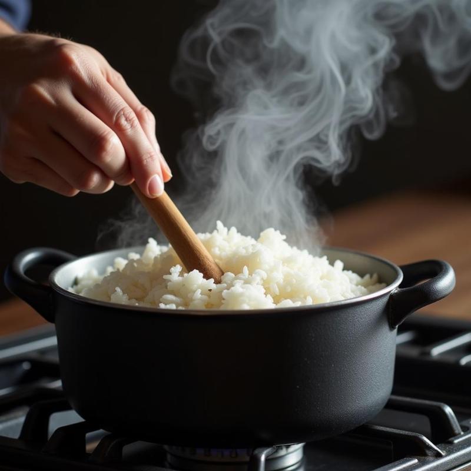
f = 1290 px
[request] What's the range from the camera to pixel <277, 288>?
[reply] 81.1 cm
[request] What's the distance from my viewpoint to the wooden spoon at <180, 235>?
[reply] 83.6 cm
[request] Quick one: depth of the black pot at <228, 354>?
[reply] 75.1 cm
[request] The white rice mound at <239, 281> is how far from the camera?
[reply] 80.4 cm
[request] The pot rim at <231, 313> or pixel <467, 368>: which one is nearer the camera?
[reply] the pot rim at <231, 313>
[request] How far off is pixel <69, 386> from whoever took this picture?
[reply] 80.6 cm
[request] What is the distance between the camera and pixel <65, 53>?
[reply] 81.8 cm
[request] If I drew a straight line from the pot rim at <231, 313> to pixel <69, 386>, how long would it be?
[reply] 13.0 cm
